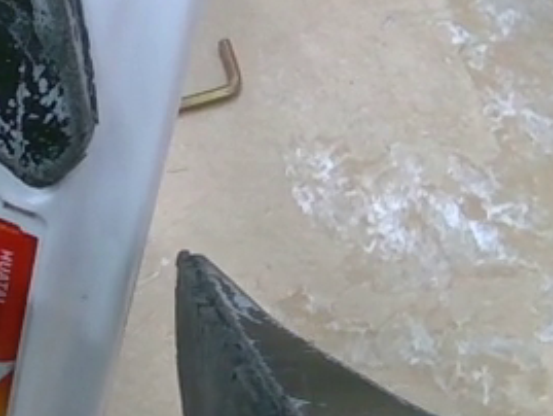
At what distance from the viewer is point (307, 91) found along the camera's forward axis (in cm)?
30.0

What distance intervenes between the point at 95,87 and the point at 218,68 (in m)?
0.186

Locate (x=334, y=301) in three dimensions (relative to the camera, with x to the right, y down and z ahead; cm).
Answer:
(1.5, 2.7, 27.1)

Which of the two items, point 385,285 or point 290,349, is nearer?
point 290,349

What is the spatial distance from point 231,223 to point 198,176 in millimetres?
20

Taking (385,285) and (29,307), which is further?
(385,285)

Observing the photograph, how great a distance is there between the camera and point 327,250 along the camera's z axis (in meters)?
0.278

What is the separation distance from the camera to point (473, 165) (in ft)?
0.949

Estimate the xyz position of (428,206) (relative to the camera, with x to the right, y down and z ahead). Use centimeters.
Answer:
(4.4, -0.1, 28.4)

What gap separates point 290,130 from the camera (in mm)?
294

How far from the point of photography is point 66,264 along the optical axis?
0.443 feet

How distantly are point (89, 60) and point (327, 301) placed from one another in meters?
0.165

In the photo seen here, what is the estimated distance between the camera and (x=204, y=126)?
0.295 m

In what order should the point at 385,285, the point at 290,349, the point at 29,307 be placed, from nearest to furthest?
the point at 290,349 < the point at 29,307 < the point at 385,285

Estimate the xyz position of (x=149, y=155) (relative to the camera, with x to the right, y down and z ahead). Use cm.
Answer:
(-1.9, -0.8, 13.1)

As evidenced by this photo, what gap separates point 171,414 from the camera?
0.256 metres

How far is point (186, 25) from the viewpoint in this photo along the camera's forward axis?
125 millimetres

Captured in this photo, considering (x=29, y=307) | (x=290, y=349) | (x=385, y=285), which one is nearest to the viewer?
(x=290, y=349)

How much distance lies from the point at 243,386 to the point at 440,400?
0.178 metres

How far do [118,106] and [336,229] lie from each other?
6.35 inches

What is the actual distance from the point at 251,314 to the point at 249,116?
0.186 meters

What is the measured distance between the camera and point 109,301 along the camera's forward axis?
141 millimetres
